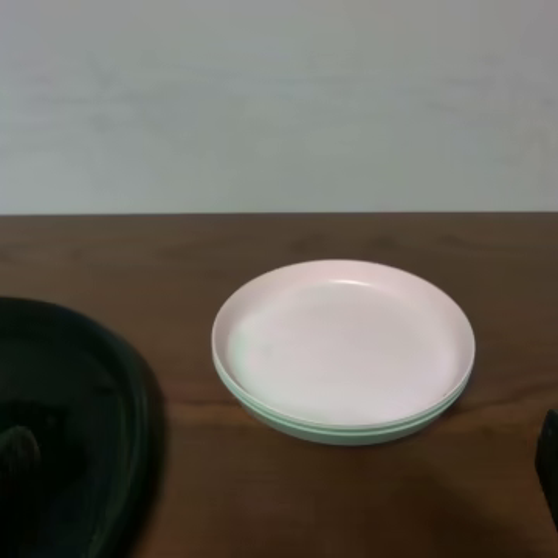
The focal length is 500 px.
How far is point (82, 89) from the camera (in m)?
0.552
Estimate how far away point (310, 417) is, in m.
0.325
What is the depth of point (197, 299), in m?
0.459
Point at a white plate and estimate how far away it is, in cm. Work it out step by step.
Position in the image: (346, 340)
Endpoints: (213, 344), (473, 344)
Span in pixels = 473 − 213 = 260 px
Actual span ≈ 18.4 cm
Distance from the camera = focal length × actual span / span in pixels = 500 × 18.4 / 260 = 35.4 cm
